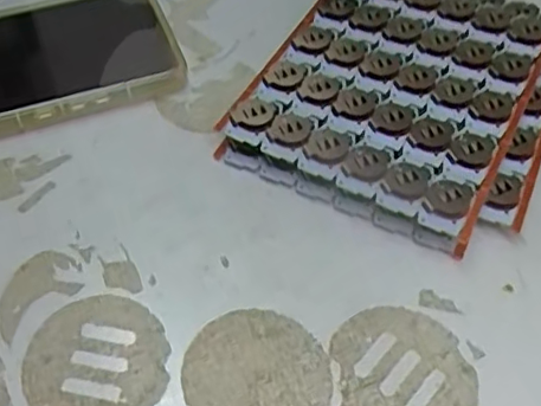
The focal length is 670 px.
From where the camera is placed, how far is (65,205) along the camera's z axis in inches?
11.37

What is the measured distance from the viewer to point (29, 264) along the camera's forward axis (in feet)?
0.892

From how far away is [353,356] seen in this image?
0.258 m

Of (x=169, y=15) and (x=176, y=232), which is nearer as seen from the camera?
(x=176, y=232)

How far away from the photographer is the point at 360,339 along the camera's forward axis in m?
0.262

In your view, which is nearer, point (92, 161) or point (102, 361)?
point (102, 361)

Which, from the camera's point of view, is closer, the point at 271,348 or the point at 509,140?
the point at 271,348

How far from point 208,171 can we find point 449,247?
111 mm

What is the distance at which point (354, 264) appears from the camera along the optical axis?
0.281m

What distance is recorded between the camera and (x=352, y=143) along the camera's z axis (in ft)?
0.980

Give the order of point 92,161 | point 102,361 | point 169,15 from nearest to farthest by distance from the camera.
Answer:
point 102,361
point 92,161
point 169,15

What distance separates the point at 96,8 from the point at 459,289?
24.8 centimetres

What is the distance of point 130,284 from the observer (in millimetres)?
269

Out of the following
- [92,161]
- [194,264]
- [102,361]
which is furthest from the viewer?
[92,161]

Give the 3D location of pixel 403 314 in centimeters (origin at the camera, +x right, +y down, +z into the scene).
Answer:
(5.2, 4.4, 27.0)

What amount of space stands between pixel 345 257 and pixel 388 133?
2.47 inches

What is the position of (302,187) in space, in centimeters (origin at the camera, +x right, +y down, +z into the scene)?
(1.4, -0.7, 30.3)

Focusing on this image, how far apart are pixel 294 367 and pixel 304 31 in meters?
0.175

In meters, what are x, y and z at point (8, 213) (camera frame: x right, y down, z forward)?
(-0.115, 0.005, 0.286)

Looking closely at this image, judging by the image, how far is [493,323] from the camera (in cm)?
27.1

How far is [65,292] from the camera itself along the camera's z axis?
26.6 cm

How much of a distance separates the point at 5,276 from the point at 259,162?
4.77 inches

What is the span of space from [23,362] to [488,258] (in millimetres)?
191
